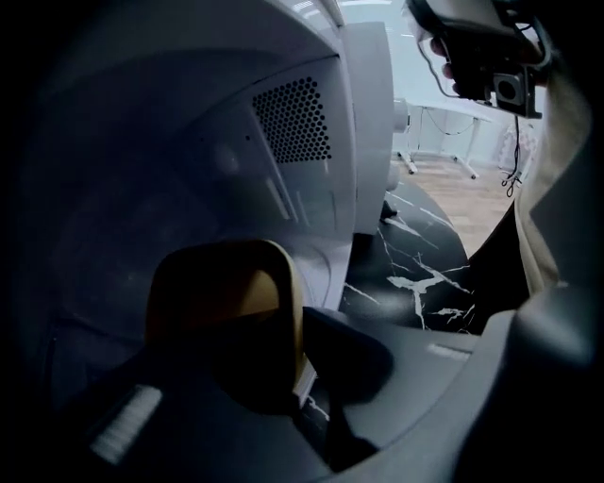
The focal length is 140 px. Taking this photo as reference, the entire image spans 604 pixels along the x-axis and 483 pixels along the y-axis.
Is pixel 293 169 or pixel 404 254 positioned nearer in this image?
pixel 293 169

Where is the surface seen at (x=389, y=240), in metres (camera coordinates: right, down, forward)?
(0.143, 0.000, 0.208)

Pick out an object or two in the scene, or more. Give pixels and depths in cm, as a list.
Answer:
- yellow food container [222, 292]: 14.2 cm
- perforated cavity wall [292, 118]: 8.5 cm
- black marble table [415, 273]: 16.9 cm

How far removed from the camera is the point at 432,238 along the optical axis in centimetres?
18.9

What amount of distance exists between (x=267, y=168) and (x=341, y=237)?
0.370ft

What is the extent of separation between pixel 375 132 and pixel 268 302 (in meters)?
0.183

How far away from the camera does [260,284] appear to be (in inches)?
5.59

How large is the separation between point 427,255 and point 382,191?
0.134 metres

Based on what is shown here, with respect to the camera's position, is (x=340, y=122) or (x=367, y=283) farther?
(x=367, y=283)

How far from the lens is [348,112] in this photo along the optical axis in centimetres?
7.0

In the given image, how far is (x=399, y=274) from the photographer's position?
0.174 m

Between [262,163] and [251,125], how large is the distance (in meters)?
0.036

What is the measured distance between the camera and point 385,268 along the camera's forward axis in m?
0.185

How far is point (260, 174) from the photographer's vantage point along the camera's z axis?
13.6 cm

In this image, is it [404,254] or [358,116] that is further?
[404,254]

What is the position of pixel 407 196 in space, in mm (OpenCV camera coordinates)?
(223, -91, 251)

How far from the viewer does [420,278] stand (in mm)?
162

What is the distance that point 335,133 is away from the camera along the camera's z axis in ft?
0.277
